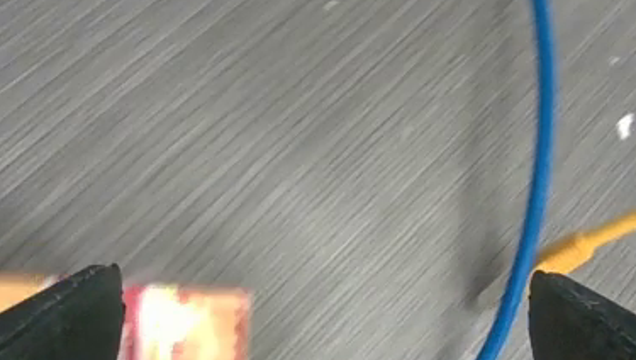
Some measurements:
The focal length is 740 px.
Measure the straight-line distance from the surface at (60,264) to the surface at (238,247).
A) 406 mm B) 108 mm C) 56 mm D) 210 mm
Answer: C)
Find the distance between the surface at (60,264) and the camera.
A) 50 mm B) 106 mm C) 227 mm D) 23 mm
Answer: C)
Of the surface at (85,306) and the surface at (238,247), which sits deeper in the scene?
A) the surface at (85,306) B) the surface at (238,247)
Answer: B)
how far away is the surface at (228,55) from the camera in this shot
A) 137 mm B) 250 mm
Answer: B)
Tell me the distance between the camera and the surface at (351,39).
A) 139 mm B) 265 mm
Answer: B)
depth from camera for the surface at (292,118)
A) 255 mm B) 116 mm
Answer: A)
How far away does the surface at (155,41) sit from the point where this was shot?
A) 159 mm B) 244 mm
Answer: B)
